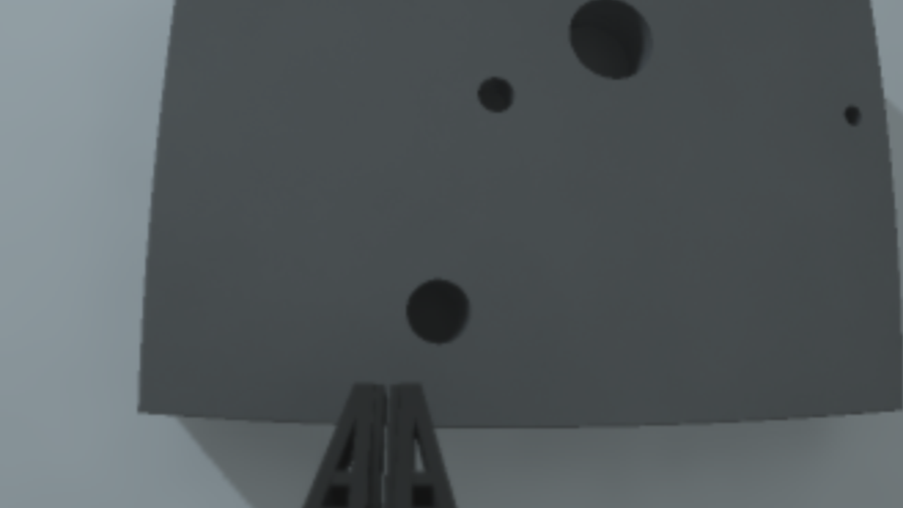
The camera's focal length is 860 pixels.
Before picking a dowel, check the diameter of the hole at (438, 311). roughly 11 millimeters
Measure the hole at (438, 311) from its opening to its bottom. roughly 16 millimeters
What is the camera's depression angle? roughly 79°
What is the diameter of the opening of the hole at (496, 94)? roughly 7 millimeters
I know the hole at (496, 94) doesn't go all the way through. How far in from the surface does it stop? roughly 8 millimeters
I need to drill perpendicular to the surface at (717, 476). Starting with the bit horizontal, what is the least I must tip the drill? roughly 90°
